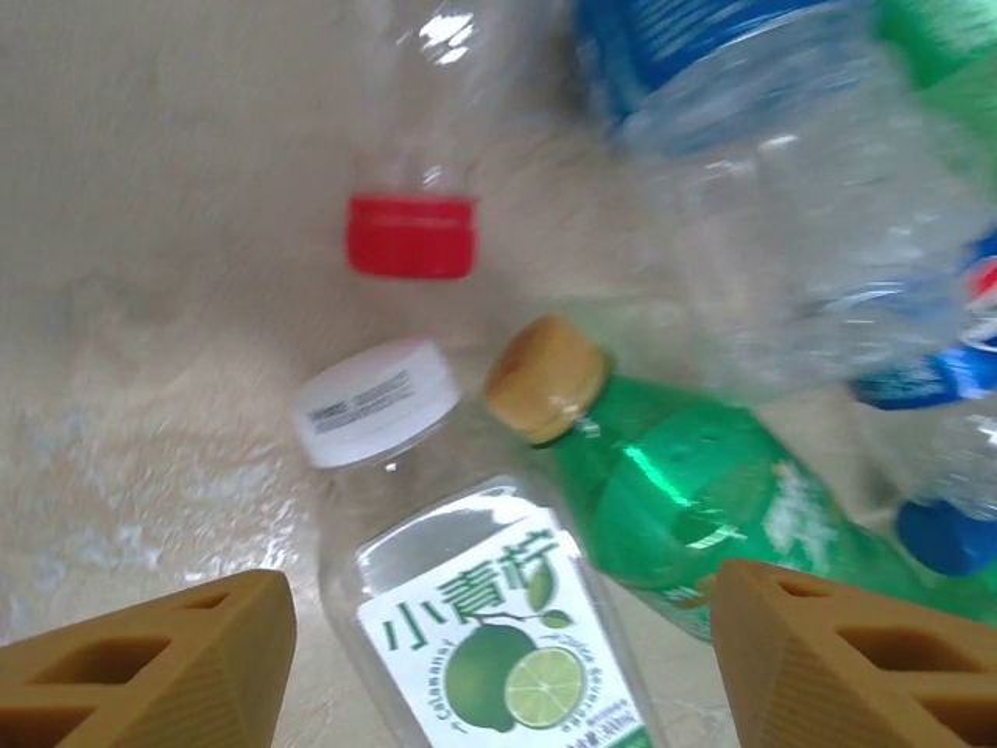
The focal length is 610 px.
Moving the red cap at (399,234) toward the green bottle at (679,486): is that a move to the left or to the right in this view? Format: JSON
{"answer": "right"}
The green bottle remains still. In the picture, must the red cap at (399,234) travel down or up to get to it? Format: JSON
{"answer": "down"}
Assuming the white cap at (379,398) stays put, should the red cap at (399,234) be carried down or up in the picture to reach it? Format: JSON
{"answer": "down"}
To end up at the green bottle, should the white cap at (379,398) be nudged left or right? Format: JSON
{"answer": "right"}
